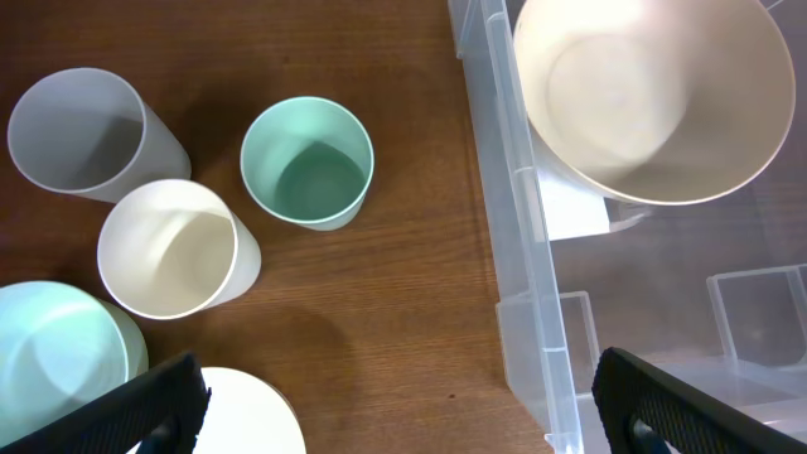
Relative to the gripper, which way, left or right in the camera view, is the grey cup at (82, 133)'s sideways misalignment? Left
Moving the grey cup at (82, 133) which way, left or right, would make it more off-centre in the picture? Left
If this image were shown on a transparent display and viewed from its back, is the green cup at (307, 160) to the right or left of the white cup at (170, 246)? Left
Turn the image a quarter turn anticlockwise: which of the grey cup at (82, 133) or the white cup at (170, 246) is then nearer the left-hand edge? The grey cup
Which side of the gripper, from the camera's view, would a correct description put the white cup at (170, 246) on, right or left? Left
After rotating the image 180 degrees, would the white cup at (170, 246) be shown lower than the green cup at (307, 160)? No
